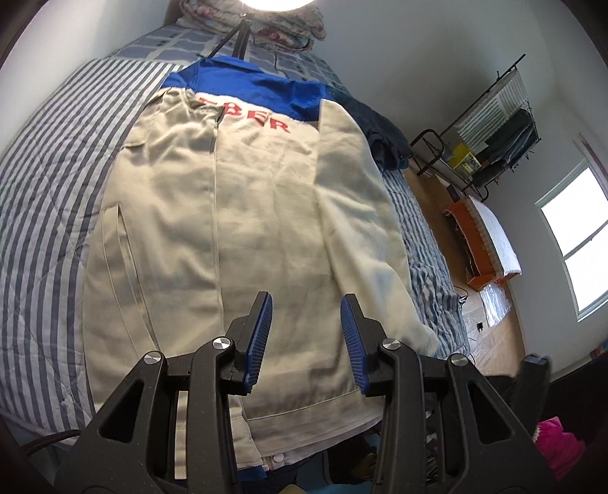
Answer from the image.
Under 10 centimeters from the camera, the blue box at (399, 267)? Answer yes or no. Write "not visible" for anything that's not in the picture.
not visible

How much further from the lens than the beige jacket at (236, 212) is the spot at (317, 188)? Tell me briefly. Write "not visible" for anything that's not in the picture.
Close to 10.8 centimeters.

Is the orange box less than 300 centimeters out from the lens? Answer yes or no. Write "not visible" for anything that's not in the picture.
Yes.

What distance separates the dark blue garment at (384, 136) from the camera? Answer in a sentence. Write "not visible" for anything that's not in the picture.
The depth is 55.4 centimeters.

